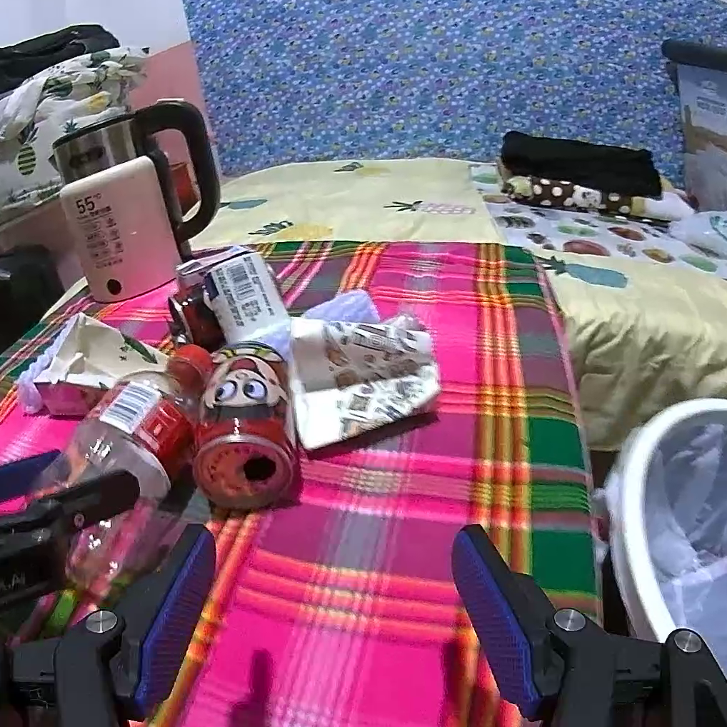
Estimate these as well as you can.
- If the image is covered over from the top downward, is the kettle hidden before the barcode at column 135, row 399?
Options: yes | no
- yes
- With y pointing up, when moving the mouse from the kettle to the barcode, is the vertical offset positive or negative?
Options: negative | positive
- negative
